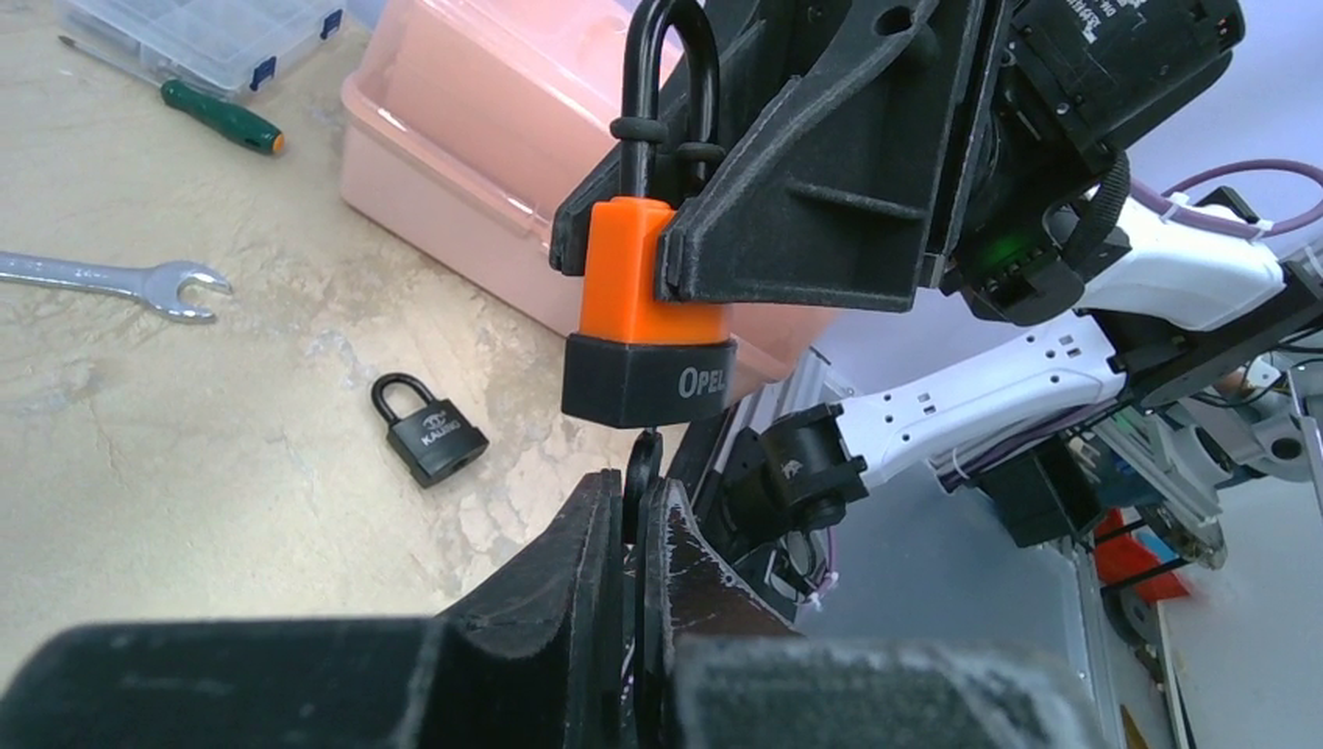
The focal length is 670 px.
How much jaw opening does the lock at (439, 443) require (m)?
approx. 0.052 metres
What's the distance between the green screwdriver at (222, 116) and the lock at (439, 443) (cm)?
approx. 32.6 centimetres
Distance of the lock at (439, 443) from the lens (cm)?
approx. 47.5 centimetres
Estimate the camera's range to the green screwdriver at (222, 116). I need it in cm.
approx. 52.9 centimetres
